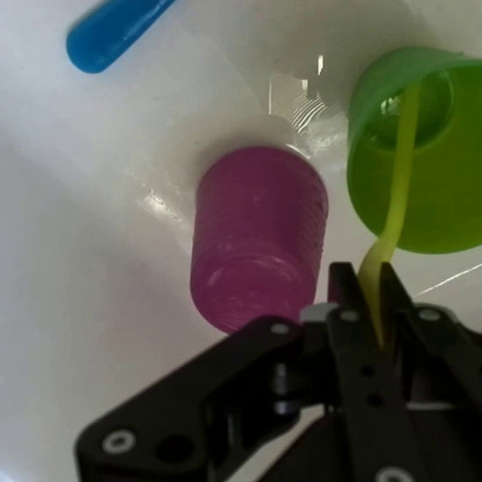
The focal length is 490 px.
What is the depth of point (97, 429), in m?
0.09
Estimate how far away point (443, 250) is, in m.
0.20
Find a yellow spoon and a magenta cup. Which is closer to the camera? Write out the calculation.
Yellow spoon: pixel (379, 255), depth ≈ 16.7 cm
Magenta cup: pixel (260, 193), depth ≈ 23.7 cm
Comparison: 16.7 < 23.7
Closer to the camera: yellow spoon
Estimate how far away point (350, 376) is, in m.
0.10
